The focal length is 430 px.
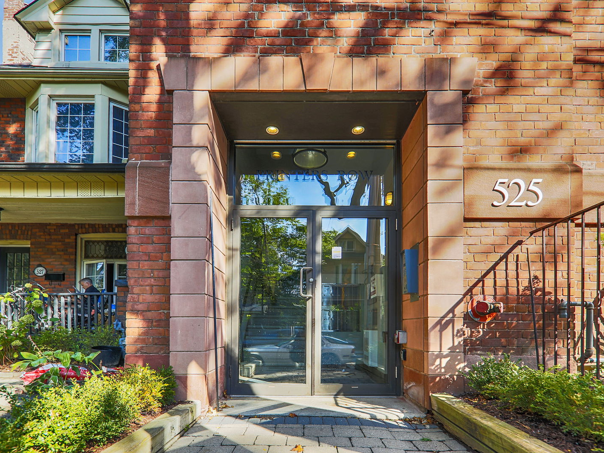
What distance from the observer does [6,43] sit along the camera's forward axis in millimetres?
13316

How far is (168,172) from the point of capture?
424 cm

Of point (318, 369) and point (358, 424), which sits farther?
point (318, 369)

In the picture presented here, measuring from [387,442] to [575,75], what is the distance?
4.22 meters

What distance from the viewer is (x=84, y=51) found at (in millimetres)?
9771

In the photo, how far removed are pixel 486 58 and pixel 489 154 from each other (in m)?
0.98

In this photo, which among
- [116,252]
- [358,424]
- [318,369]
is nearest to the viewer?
[358,424]

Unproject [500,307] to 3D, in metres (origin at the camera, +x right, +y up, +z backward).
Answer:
(1.92, -0.78, -4.13)

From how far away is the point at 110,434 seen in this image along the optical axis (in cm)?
270

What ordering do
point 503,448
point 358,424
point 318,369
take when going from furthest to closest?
point 318,369 > point 358,424 > point 503,448

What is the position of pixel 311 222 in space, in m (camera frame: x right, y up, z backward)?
(0.11, 0.05, -5.16)

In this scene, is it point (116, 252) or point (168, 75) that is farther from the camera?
point (116, 252)

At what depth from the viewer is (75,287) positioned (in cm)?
886

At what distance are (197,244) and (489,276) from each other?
9.41 ft

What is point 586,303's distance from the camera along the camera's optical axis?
3.17m

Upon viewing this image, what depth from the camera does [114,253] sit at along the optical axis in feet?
31.9

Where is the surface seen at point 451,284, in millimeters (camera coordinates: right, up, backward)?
(1399, -544, -4008)

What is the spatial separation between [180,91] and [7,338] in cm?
375

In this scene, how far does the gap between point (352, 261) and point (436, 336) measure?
147 centimetres

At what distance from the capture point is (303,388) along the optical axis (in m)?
4.86

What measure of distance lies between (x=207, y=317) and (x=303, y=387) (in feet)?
5.09

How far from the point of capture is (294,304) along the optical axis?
502 centimetres
